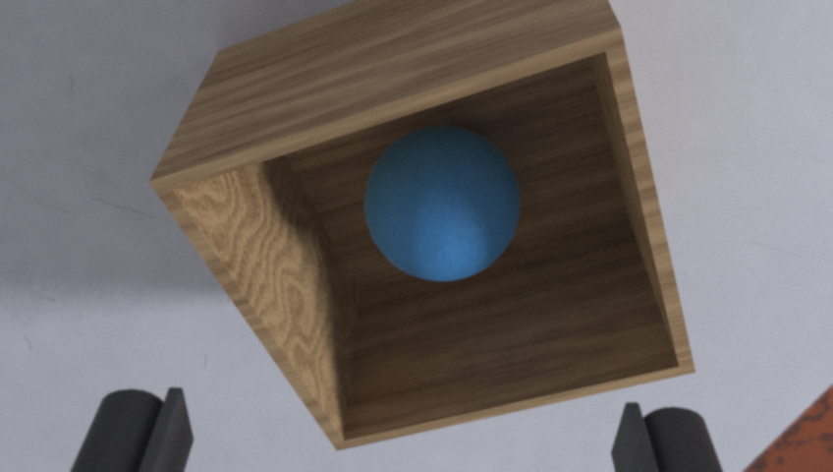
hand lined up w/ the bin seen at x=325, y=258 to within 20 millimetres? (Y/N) N
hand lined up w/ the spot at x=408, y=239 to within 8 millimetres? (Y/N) N
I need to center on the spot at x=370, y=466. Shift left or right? Going by the photo, left.
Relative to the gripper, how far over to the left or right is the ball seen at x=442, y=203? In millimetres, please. I'd say 7 millimetres right.
